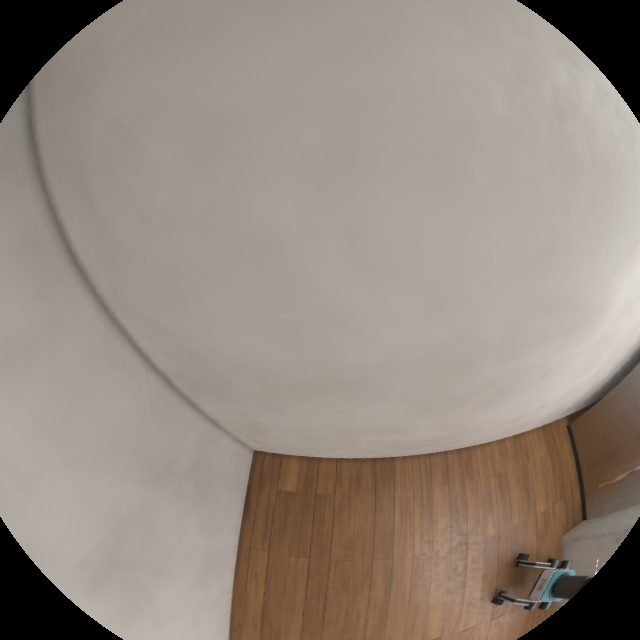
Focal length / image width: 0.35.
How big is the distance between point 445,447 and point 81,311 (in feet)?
6.17

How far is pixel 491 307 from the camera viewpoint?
1.161 ft

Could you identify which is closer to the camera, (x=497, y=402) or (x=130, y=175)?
(x=130, y=175)

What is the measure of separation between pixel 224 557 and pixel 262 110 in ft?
5.94

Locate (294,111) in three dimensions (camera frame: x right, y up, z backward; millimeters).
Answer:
(-29, 238, -180)

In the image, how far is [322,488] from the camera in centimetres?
120.3

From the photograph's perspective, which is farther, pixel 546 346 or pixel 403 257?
pixel 546 346

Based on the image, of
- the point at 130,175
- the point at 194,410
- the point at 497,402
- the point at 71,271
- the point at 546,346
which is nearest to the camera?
the point at 130,175

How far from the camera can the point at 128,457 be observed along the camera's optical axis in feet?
1.45

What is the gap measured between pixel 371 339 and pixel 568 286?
0.49 m

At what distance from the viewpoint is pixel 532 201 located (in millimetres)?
200

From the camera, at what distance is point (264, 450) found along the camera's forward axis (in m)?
1.38

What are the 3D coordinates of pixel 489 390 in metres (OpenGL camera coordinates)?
(0.576, -0.240, -0.593)

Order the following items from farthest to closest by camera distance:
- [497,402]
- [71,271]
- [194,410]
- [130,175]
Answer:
[194,410], [497,402], [71,271], [130,175]

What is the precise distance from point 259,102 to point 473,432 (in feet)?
4.93

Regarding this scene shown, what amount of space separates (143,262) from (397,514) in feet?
5.66

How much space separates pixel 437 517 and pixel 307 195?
1.77 metres

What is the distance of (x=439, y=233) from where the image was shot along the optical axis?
10.78 inches

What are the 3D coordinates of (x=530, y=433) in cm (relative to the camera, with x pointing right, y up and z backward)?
(175.6, -94.7, -112.7)

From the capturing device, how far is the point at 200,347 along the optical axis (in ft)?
1.70

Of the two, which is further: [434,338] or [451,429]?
[451,429]

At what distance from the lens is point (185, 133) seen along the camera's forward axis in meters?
0.19

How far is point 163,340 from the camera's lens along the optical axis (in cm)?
51.9
